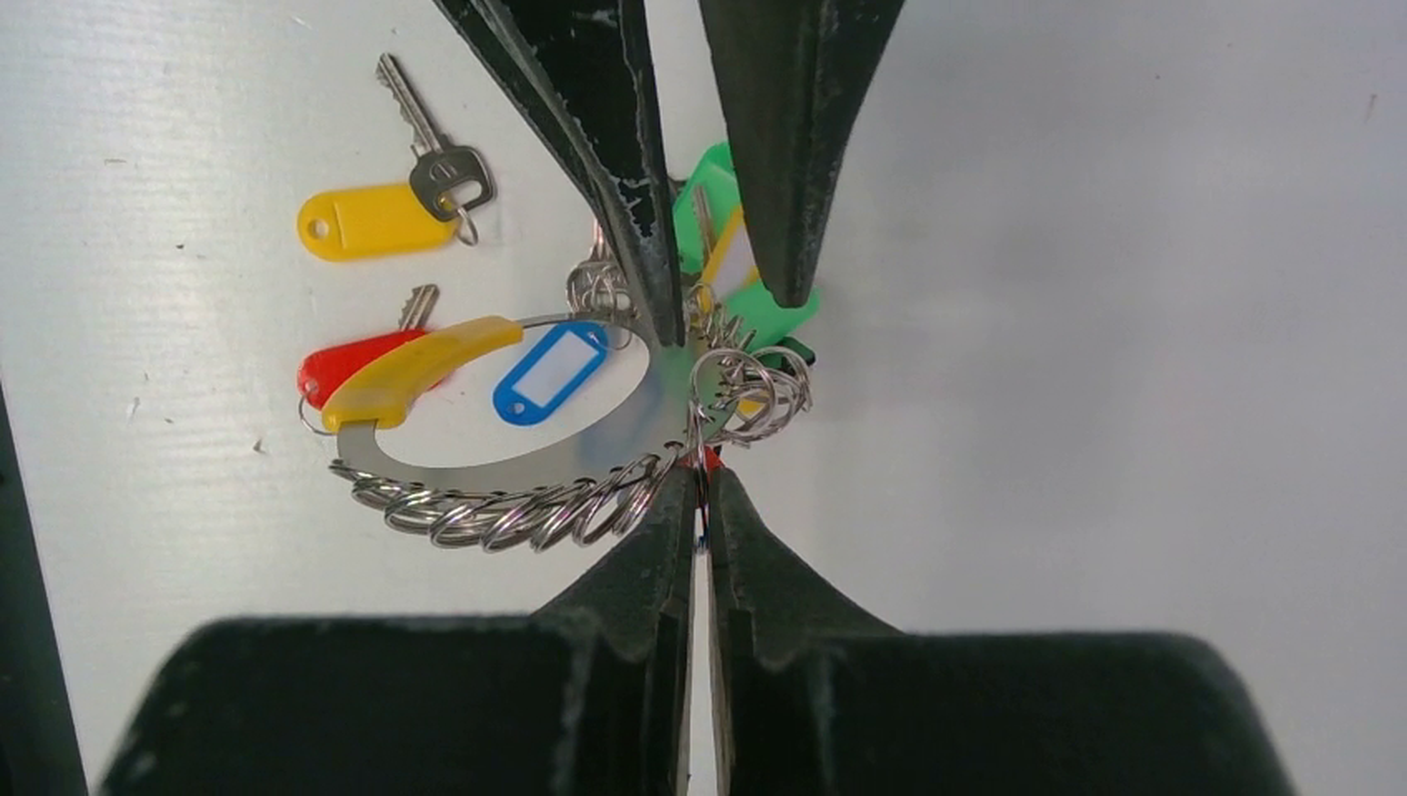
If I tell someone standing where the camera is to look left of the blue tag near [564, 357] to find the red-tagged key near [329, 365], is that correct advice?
yes
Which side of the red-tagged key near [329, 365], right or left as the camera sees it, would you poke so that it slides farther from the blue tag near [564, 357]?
right
